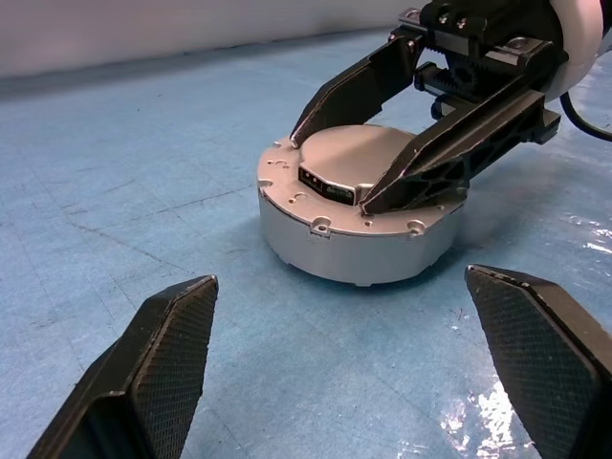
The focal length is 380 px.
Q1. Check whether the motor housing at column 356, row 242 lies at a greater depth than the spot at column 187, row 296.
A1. Yes

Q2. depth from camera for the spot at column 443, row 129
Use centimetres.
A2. The depth is 13.1 cm.

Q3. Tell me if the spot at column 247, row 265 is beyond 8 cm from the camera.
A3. Yes

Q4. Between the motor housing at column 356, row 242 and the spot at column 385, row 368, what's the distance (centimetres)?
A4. My estimate is 4.4 cm.

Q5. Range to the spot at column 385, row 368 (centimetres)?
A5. About 12.5 cm from the camera.

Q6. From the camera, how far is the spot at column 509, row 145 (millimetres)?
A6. The spot at column 509, row 145 sits about 139 mm away.

